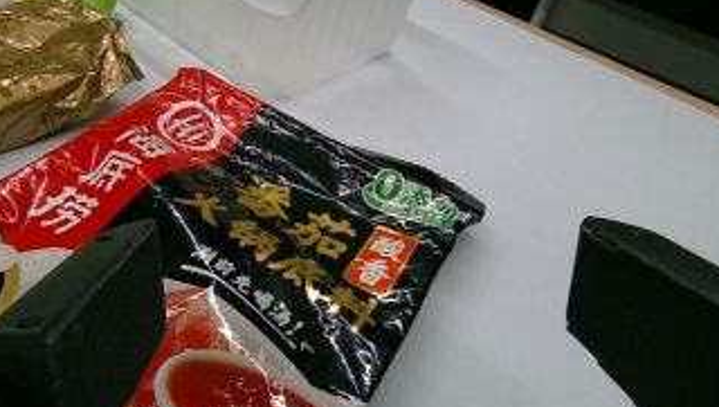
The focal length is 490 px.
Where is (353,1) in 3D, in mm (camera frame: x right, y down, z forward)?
(-3, -107, 259)

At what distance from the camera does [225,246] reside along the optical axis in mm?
150

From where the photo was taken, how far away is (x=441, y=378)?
0.18m

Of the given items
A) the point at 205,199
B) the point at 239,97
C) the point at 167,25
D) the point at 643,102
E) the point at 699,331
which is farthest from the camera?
the point at 643,102

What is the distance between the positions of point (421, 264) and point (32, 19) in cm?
21.4

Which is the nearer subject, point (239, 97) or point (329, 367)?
point (329, 367)

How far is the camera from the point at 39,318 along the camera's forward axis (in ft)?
0.18

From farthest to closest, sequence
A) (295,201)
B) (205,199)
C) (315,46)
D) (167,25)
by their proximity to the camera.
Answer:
1. (167,25)
2. (315,46)
3. (295,201)
4. (205,199)

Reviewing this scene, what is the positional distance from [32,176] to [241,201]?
71 mm

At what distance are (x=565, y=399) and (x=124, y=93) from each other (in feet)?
0.81

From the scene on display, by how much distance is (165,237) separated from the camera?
0.15 metres

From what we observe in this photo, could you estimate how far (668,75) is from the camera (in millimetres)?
1569

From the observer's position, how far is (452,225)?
0.623ft

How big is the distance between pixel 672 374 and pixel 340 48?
246mm

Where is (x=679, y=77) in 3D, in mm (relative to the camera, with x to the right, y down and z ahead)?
(972, -383, 1562)

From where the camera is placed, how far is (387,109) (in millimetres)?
294

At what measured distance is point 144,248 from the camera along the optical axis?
77 millimetres

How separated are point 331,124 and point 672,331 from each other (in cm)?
21.5

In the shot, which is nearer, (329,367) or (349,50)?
(329,367)

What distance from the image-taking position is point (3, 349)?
0.05 m

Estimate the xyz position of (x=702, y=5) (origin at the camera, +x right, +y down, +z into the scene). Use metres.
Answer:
(1.072, -0.621, 1.618)

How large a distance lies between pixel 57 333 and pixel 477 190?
0.747 ft

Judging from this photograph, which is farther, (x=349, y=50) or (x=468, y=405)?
(x=349, y=50)
